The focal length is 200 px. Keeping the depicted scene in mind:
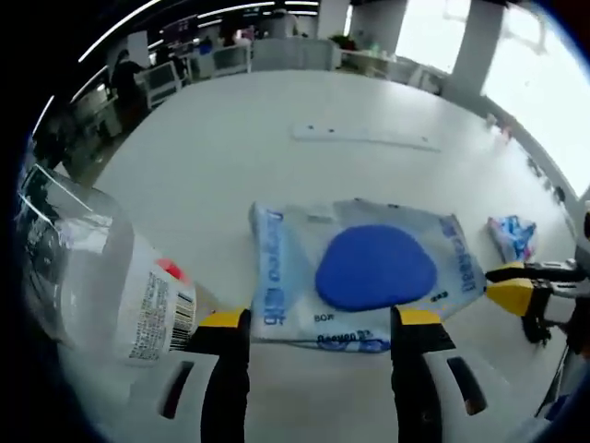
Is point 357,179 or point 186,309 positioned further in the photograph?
point 357,179

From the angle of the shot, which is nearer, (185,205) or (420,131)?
(185,205)

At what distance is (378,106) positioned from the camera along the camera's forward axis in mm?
401

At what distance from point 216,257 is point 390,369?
0.575 feet

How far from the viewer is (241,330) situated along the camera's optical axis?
0.081 metres

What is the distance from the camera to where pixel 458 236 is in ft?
0.558

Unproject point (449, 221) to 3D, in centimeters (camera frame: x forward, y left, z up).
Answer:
(18.4, -15.4, 0.7)

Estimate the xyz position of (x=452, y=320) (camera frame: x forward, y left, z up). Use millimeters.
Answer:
(133, -128, -87)

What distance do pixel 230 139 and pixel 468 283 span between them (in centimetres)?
36.2

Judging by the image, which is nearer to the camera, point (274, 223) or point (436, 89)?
point (274, 223)

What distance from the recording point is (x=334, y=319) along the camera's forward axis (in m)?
0.132

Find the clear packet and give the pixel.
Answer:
(364, 278)

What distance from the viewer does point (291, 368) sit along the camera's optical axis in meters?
0.114

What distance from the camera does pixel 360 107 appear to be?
1.241 ft

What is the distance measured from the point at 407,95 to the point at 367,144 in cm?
51.8

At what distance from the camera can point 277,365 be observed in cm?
11.4

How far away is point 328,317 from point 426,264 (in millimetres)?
100

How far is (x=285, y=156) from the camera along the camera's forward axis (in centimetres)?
24.4
